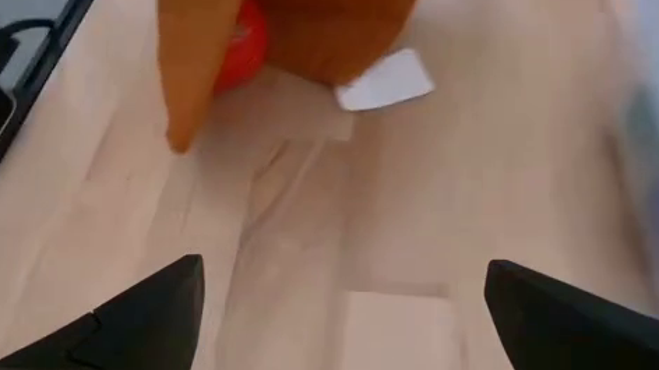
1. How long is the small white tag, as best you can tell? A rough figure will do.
0.05 metres
